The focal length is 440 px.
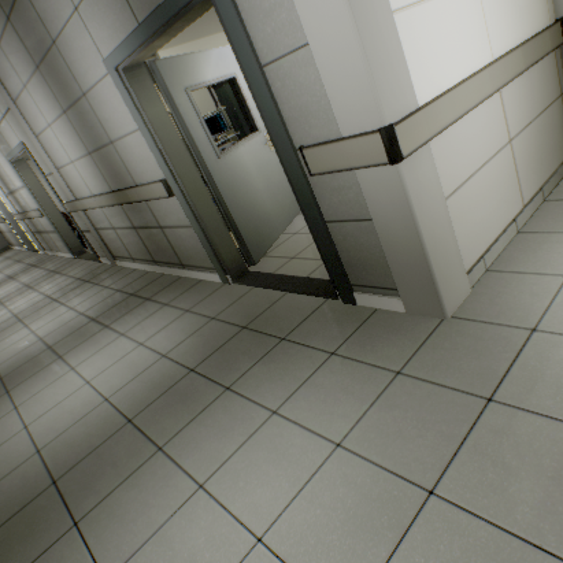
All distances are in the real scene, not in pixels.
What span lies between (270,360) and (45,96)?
436 centimetres

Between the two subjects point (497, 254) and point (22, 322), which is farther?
point (22, 322)

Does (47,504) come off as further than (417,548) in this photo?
Yes

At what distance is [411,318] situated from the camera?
262 cm

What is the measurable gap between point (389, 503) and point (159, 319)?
3.15 m

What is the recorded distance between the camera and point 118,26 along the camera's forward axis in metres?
3.26

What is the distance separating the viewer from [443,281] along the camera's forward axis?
94.5 inches

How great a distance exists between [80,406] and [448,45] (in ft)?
11.5

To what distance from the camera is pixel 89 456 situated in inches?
112

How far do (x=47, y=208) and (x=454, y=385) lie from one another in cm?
876

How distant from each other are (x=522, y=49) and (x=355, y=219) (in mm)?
1670

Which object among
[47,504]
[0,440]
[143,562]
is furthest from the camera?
[0,440]

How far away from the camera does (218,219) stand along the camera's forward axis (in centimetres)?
420

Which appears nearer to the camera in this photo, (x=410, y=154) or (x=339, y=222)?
(x=410, y=154)

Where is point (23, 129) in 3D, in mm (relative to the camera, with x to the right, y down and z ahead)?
(-3691, -2226, 6662)

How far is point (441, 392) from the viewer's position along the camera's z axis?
2.02 metres

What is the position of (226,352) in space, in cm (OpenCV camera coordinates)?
(-38, 51, 324)

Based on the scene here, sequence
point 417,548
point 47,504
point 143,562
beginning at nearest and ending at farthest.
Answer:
1. point 417,548
2. point 143,562
3. point 47,504

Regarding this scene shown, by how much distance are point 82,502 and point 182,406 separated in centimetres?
70

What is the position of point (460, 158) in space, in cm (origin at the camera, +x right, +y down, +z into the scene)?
(107, -73, 247)

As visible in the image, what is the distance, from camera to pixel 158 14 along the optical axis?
9.16 feet

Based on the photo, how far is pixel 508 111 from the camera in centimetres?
278

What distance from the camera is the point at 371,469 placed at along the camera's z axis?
1.84 meters
